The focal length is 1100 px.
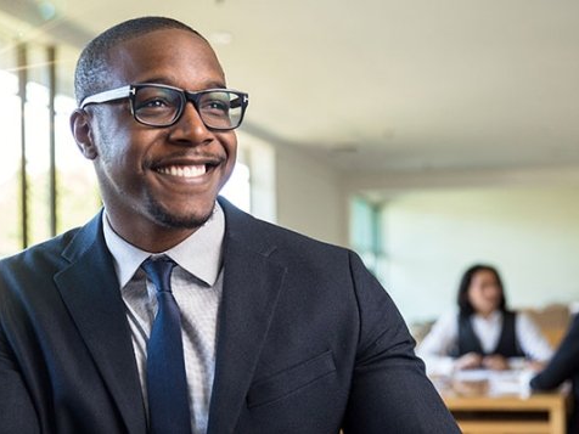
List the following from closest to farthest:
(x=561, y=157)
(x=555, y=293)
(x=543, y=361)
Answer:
(x=543, y=361)
(x=561, y=157)
(x=555, y=293)

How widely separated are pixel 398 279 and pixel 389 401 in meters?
14.1

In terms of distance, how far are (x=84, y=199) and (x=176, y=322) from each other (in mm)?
319

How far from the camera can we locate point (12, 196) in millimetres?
1780

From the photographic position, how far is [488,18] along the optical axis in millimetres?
5363

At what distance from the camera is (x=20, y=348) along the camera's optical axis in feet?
3.10

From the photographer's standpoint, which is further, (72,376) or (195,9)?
(195,9)

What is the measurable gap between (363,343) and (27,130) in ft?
2.06

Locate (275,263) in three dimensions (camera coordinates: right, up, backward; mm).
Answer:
(-13, -42, -993)

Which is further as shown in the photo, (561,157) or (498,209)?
(498,209)

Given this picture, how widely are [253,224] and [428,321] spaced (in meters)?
12.0

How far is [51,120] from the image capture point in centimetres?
124

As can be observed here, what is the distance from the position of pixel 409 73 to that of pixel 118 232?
5376 millimetres

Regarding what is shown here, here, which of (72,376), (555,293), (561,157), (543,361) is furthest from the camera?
(555,293)

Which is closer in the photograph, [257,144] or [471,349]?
[257,144]

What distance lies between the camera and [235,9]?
191 cm

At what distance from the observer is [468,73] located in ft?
21.6

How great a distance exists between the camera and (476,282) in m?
5.55

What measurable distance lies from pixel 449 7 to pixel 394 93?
158 centimetres

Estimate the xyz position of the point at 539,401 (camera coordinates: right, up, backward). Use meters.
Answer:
(0.97, -0.72, -4.23)

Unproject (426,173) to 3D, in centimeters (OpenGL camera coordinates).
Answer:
(150, 48, -1199)

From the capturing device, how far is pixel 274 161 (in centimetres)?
161

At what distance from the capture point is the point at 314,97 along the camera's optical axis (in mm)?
5346
